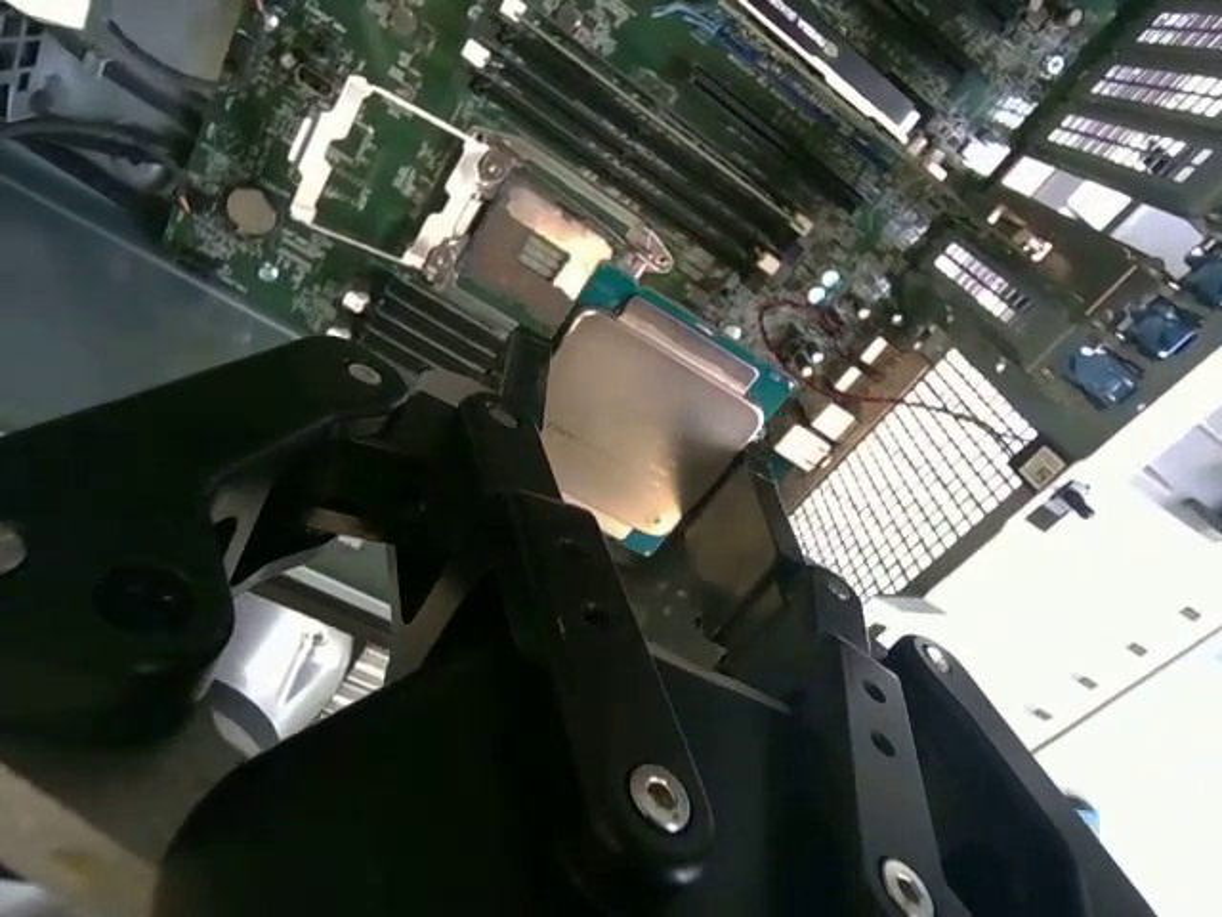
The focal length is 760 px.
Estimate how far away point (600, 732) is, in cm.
6.5
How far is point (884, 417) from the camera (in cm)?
34.1
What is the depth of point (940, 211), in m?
0.328
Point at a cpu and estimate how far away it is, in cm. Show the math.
Pixel: (640, 430)
Endpoints: (550, 358), (722, 468)
Size in pixels = √((722 - 550)² + (468 - 358)²) = 204 px
True size ≈ 4.1 cm
Distance from the camera = focal length × true size / size in pixels = 760 × 4.1 / 204 = 15.3 cm
